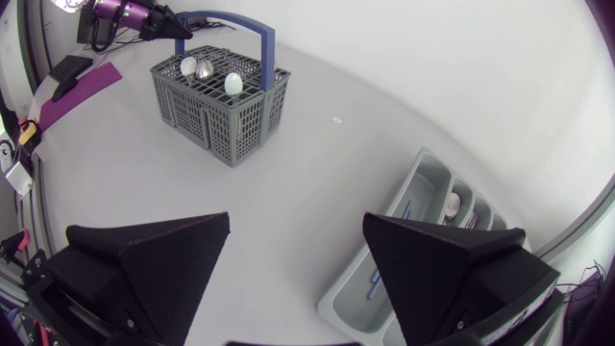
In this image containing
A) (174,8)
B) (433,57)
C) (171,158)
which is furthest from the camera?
(174,8)

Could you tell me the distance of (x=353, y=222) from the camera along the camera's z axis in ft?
1.044

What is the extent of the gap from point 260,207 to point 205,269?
0.236 m

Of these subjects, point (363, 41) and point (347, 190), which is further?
point (363, 41)

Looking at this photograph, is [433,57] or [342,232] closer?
[342,232]

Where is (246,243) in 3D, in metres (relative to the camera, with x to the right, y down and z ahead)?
(-0.068, 0.107, 0.268)

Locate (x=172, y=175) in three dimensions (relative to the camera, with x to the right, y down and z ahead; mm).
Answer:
(-203, 22, 310)

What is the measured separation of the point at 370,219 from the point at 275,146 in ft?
1.030

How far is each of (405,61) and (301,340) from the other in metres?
0.704

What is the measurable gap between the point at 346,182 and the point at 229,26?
938 mm

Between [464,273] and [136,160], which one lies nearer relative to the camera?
[464,273]

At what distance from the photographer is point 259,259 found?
257mm

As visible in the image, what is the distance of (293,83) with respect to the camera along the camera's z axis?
1.855 feet

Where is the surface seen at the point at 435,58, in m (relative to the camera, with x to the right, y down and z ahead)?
(0.394, -0.298, 0.486)

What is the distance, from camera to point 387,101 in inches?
24.14

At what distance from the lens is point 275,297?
0.228m

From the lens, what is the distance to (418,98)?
591 millimetres

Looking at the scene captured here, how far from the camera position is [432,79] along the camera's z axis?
528 mm

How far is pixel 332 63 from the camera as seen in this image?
712mm

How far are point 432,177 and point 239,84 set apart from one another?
398 mm

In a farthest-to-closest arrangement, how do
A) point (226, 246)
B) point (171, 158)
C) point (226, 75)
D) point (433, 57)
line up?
1. point (433, 57)
2. point (171, 158)
3. point (226, 75)
4. point (226, 246)

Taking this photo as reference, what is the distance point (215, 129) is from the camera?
0.967ft

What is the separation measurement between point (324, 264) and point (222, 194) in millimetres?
177
